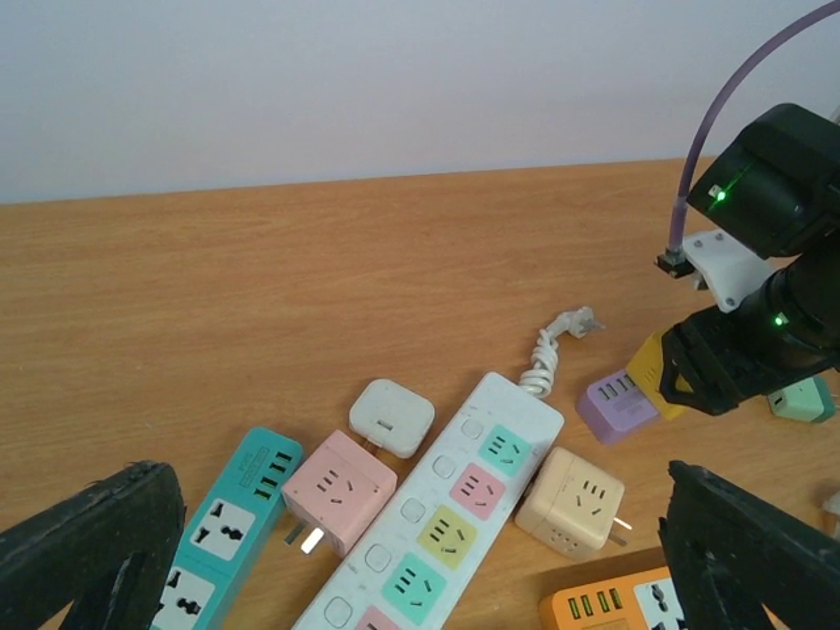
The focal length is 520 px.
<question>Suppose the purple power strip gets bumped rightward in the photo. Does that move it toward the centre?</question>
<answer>no</answer>
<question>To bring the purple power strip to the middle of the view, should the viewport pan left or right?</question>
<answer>right</answer>
